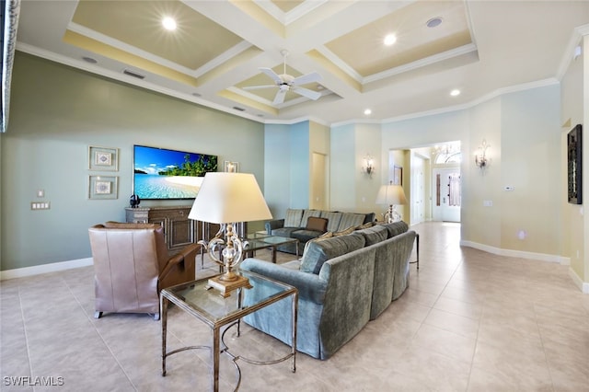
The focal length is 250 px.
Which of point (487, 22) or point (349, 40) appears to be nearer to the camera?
point (487, 22)

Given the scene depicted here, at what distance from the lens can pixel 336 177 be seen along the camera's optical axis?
24.2ft

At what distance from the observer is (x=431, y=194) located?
36.2 feet

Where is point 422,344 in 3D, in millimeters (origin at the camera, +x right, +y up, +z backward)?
(1062, -1230, -2096)

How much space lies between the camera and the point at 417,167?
33.3 ft

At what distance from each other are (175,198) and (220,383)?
13.5 ft

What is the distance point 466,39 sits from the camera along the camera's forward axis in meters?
3.78

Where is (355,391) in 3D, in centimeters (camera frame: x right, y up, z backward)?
(38, -122, -158)

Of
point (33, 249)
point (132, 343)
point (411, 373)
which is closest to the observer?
point (411, 373)

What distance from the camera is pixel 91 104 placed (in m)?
4.16

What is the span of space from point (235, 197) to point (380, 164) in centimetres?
617

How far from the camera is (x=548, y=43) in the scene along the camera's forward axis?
11.4ft

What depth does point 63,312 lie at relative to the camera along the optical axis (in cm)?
258

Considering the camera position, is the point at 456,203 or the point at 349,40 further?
the point at 456,203

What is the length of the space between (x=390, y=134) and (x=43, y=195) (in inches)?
286

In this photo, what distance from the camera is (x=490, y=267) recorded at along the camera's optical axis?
4230 mm

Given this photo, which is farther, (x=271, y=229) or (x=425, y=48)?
(x=271, y=229)

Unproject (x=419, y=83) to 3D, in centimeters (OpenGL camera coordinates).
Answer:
(228, 207, -464)

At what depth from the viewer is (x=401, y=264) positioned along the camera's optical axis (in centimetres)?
296

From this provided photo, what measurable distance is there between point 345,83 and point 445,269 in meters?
3.66

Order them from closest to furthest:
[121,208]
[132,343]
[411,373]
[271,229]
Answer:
[411,373], [132,343], [121,208], [271,229]

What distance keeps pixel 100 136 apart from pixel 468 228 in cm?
756

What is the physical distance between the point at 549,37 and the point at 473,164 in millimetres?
2735
